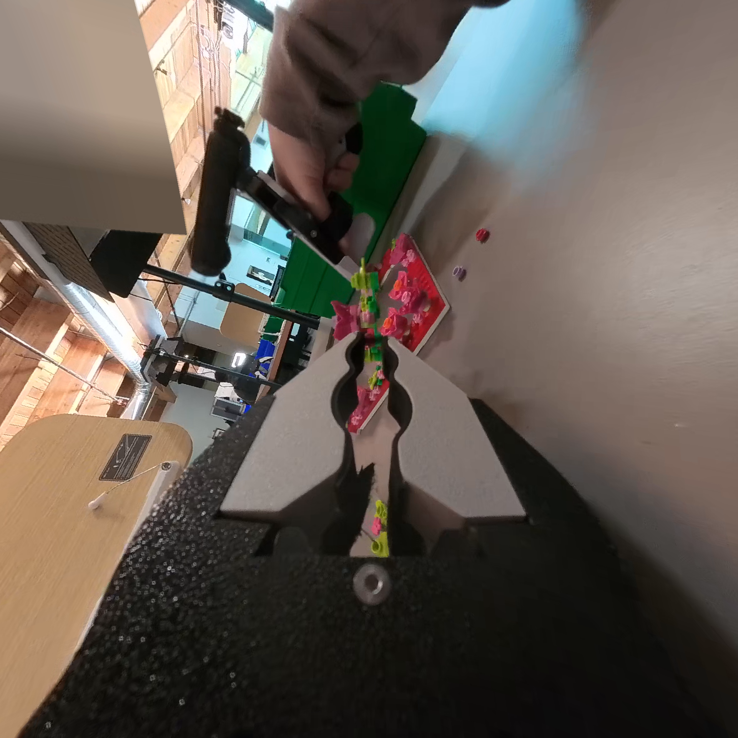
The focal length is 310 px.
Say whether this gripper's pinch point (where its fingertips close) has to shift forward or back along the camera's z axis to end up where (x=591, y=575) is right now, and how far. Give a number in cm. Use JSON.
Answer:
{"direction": "back", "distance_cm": 9.8}

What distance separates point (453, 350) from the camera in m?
0.177

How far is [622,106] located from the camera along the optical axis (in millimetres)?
123

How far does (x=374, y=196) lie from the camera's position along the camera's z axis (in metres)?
0.388

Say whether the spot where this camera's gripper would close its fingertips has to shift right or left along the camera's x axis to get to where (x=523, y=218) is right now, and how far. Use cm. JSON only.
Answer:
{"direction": "right", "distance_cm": 7.8}

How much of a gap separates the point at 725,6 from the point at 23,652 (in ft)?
2.107

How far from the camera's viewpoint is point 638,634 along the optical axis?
1.88 inches

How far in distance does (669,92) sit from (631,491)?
134mm

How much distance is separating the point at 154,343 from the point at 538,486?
182.1 centimetres

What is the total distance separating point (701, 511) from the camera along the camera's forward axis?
0.227 feet

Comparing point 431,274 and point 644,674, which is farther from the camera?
point 431,274

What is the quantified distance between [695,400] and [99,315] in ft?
15.885

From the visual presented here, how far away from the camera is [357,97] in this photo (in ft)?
0.776

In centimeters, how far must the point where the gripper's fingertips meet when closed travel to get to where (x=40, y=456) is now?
54.3

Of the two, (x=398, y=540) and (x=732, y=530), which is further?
(x=398, y=540)

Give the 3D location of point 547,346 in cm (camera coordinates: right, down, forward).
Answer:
(6.9, -0.9, 12.0)

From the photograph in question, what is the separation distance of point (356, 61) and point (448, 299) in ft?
0.571

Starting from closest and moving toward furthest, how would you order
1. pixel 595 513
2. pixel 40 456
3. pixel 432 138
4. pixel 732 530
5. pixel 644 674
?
1. pixel 644 674
2. pixel 732 530
3. pixel 595 513
4. pixel 432 138
5. pixel 40 456

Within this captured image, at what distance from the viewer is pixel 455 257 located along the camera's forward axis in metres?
0.210

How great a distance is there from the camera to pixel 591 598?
5.2 cm

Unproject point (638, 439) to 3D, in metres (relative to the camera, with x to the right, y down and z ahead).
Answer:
(0.073, 0.019, 0.084)

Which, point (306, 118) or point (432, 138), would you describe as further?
point (432, 138)

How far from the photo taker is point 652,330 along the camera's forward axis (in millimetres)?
89

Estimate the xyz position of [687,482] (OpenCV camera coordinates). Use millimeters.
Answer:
(75, 27, 73)

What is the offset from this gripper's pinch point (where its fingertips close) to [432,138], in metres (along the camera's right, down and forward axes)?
(0.070, -0.240, 0.190)

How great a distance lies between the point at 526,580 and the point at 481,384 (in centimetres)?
10.2

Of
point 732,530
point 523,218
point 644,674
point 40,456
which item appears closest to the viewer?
point 644,674
